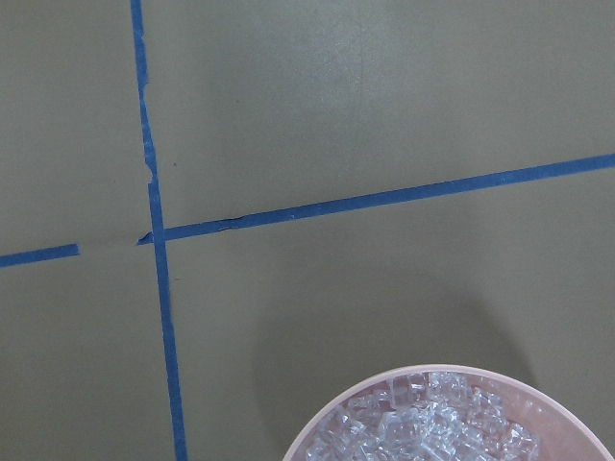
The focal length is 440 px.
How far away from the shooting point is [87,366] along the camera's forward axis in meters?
0.369

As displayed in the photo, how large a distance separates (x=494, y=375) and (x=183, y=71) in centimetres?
33.2

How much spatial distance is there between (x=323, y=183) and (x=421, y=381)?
0.166m

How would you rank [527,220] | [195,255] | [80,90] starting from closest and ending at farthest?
[527,220] → [195,255] → [80,90]

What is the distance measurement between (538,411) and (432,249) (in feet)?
0.434

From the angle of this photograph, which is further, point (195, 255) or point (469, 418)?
point (195, 255)

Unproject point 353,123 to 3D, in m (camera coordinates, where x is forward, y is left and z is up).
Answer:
(0.362, -0.036, 0.086)

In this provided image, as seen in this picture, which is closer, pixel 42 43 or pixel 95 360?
pixel 95 360

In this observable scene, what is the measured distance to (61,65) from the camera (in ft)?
1.305

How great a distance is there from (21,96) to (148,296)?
219mm

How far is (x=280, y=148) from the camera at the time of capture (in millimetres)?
367

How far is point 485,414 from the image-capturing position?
286 mm

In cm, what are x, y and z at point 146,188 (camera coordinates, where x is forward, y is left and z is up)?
(37.7, 13.8, 3.4)

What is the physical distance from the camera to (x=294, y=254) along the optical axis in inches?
14.06

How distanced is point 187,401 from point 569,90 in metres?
0.388

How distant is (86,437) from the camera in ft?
1.191

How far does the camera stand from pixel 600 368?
0.324 meters

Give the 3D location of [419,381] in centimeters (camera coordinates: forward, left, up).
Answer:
(27.8, -6.9, -9.6)

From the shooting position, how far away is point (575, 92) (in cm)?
34.4

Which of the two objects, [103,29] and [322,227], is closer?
[322,227]

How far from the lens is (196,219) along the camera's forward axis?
0.369 m

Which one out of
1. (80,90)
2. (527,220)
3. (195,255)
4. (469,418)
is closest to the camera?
(469,418)

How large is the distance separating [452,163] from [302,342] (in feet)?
0.602
